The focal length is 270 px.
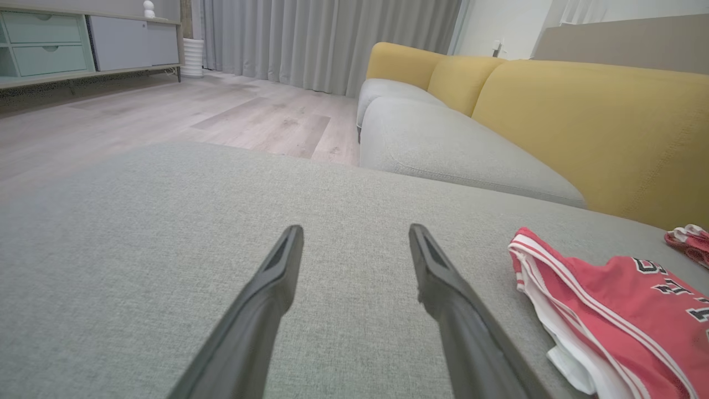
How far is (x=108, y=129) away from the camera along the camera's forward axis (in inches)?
51.81

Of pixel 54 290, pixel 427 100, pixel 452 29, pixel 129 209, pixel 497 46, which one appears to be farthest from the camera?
pixel 452 29

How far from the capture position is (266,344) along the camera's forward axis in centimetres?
7.0

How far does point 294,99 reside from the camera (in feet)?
8.968

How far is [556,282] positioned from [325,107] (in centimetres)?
272.3

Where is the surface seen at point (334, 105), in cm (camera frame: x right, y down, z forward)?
(-19.6, -113.3, 285.7)

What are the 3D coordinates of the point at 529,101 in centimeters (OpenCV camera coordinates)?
(71.5, -45.3, 108.0)

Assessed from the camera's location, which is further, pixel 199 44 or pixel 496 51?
pixel 199 44

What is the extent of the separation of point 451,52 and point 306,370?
12.259 ft

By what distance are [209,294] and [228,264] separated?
30mm

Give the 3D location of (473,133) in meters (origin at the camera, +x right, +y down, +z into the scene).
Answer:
(0.431, -0.286, 0.968)

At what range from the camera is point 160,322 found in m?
0.169

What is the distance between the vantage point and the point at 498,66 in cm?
143.2

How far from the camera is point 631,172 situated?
24.95 inches

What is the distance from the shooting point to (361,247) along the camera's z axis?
0.845ft

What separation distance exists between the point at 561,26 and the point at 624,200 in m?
1.296

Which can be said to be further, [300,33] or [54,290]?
[300,33]

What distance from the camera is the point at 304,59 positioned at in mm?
3344

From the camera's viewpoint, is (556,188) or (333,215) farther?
(556,188)

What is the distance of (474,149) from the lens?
76.4cm

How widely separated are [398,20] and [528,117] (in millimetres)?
2815

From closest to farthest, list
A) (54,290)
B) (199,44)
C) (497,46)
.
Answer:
(54,290) < (497,46) < (199,44)

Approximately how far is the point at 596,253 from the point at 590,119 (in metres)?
0.687
